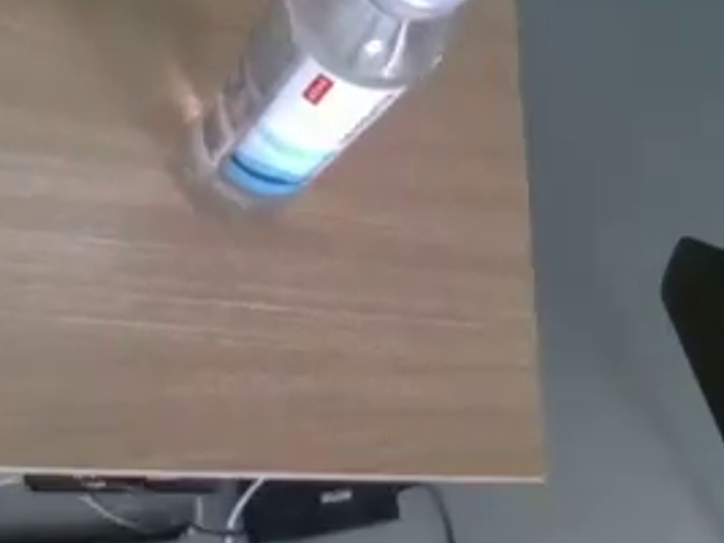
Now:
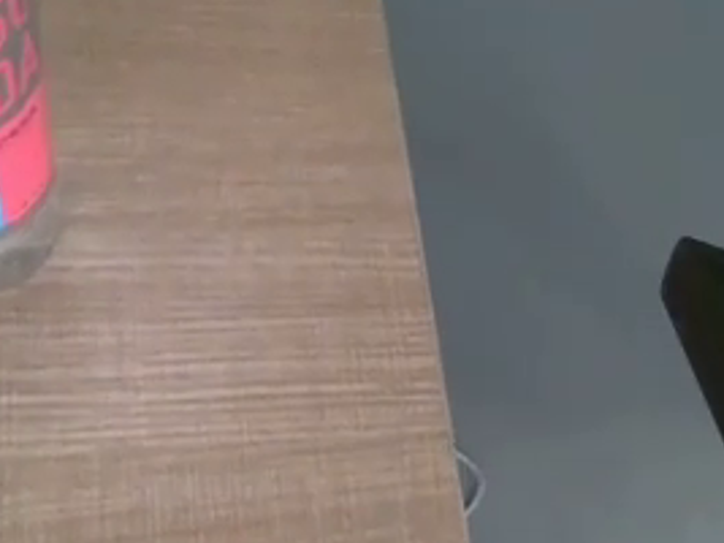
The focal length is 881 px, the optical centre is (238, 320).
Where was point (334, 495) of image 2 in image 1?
[456, 395]
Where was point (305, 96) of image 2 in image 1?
[454, 102]
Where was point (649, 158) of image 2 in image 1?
[595, 132]
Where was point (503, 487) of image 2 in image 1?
hidden
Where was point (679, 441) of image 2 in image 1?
[582, 381]
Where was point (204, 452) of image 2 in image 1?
[374, 356]
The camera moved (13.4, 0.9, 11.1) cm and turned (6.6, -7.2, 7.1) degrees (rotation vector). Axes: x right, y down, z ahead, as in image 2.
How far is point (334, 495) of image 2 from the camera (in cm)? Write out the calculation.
Same point in image 1: (456, 395)
Lens distortion: small
Without the rotation = (456, 395) rotated by (-6.6, 7.2, -7.1) degrees = (597, 467)
Disparity in x = 597 - 334 = 263 px
Pixels from centre = 597 - 238 = 359 px
Depth = (focal length * move right - pixels from centre * move ahead) / disparity = (881 * 13.4 - 359 * 11.1) / 263 = (11805.4 - 3984.9) / 263 = 7820.5 / 263 = 29.7 cm
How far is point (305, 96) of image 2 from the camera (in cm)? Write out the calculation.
Same point in image 1: (454, 102)
Lens distortion: small
Without the rotation = (454, 102) rotated by (-6.6, 7.2, -7.1) degrees = (546, 169)
Disparity in x = 546 - 305 = 241 px
Pixels from centre = 546 - 238 = 308 px
Depth = (focal length * move right - pixels from centre * move ahead) / disparity = (881 * 13.4 - 308 * 11.1) / 241 = (11805.4 - 3418.8) / 241 = 8386.6 / 241 = 34.8 cm
